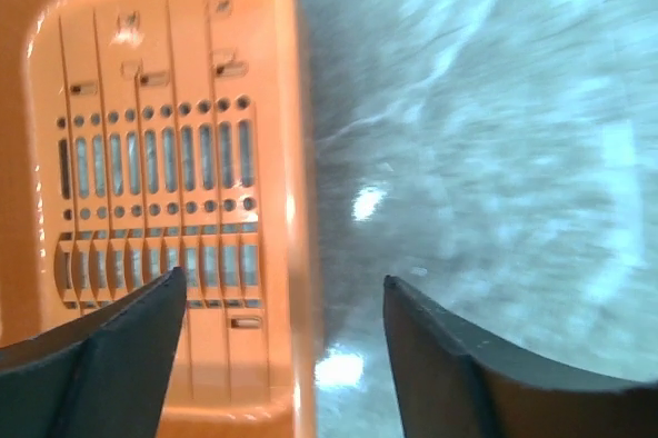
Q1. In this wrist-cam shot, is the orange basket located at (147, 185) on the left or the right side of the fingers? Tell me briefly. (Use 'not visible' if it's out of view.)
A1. With the gripper as reference, the orange basket located at (147, 185) sits to the left.

